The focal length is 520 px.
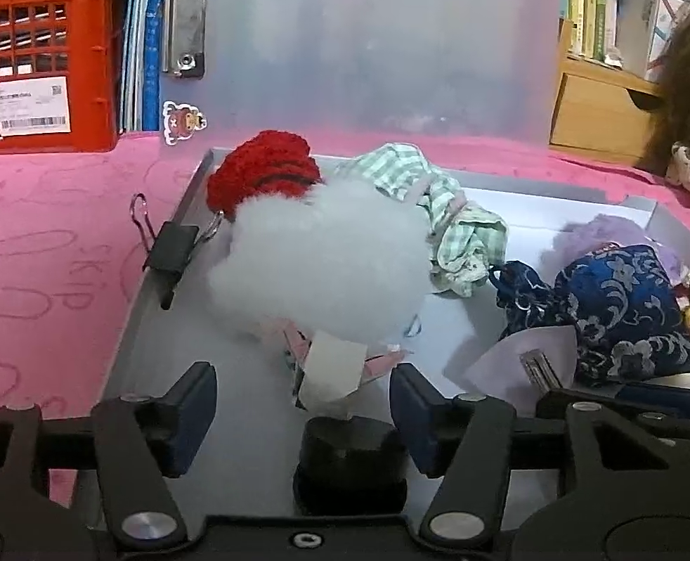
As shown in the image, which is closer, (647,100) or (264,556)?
(264,556)

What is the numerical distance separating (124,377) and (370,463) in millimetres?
78

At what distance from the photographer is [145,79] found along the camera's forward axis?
354 millimetres

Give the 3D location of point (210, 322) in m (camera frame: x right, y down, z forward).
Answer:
(-0.052, 0.016, 0.199)

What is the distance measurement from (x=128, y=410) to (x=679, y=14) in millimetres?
586

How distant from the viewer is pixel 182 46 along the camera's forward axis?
0.314 metres

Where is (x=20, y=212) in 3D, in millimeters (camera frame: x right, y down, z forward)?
(-191, -38, 265)

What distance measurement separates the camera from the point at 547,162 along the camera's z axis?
41.6 centimetres

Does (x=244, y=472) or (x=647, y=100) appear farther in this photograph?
(x=647, y=100)

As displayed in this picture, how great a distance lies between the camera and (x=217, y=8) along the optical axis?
1.041 ft

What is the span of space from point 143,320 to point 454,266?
0.129 metres

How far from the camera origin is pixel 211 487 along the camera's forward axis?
0.148m

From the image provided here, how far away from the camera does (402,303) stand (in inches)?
7.64

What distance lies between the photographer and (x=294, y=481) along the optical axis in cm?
15.0

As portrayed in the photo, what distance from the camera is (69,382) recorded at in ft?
0.573

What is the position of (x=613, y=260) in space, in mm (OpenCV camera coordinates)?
(122, -7, 217)

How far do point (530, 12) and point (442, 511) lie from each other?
1.402 ft

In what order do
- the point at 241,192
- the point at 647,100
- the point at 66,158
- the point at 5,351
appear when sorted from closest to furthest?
1. the point at 5,351
2. the point at 241,192
3. the point at 66,158
4. the point at 647,100

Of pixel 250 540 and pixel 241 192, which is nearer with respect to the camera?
pixel 250 540

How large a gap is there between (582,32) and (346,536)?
56.4 cm

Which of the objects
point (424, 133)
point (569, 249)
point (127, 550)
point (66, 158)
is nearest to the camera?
point (127, 550)

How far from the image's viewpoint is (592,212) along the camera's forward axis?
315 millimetres

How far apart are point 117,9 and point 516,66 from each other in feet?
1.053
